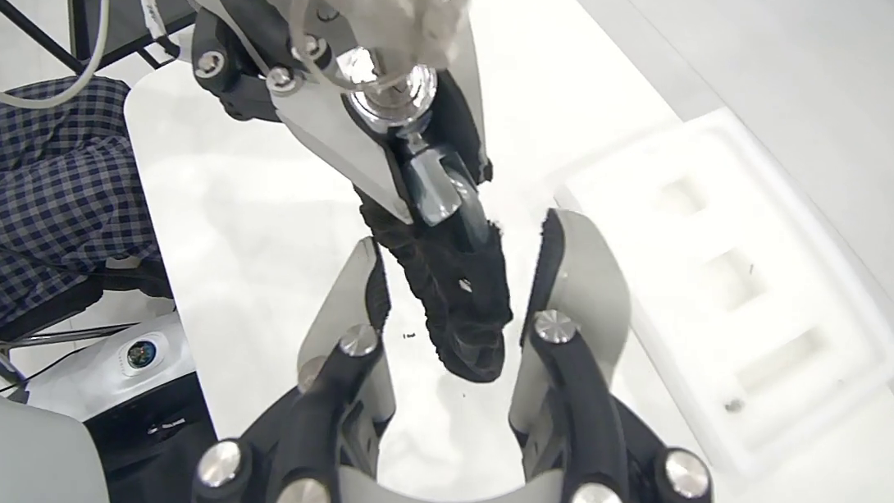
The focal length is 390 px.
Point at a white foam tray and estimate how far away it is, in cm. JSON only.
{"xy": [763, 333], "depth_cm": 35.0}
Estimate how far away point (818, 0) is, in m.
1.30
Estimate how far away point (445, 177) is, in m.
0.11
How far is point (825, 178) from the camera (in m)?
1.09
